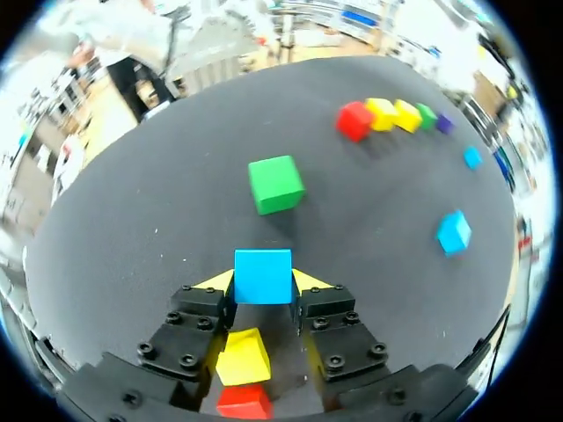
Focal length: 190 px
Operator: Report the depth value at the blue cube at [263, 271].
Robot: 9.3 centimeters
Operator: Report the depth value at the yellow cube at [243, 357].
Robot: 8.0 centimeters
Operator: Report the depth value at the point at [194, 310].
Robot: 6.0 centimeters
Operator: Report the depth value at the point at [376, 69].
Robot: 28.3 centimeters
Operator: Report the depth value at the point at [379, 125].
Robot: 18.1 centimeters
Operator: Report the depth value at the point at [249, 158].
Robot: 16.7 centimeters
